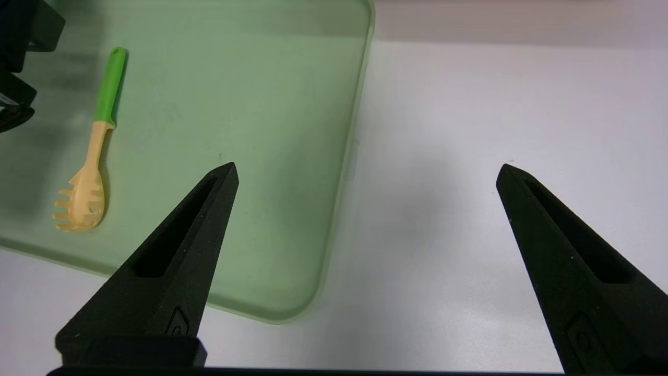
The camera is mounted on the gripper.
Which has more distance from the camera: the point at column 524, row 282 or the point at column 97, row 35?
point at column 97, row 35

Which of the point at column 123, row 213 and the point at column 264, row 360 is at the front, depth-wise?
point at column 264, row 360

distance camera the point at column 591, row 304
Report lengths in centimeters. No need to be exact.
7

